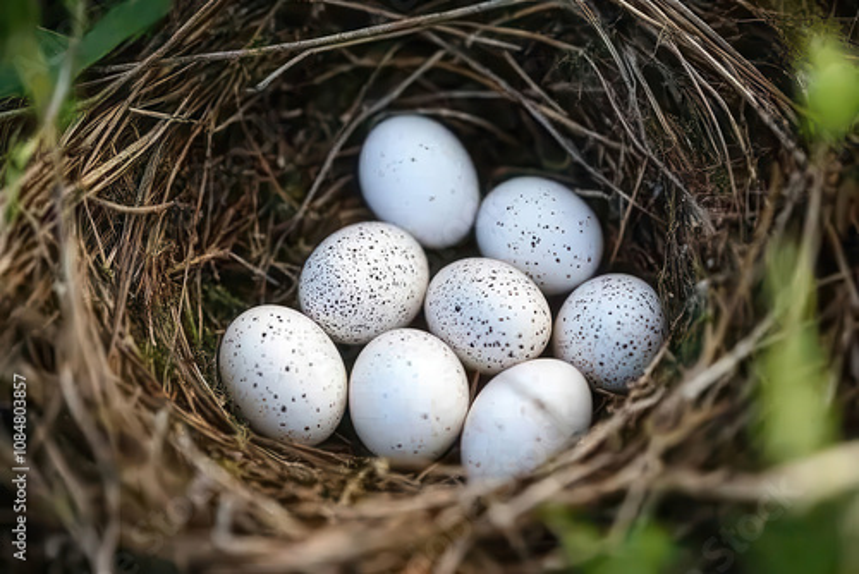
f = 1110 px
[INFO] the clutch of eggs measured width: 53 millimeters.
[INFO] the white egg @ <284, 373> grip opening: 14 millimeters.
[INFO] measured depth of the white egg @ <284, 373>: 131 millimeters.
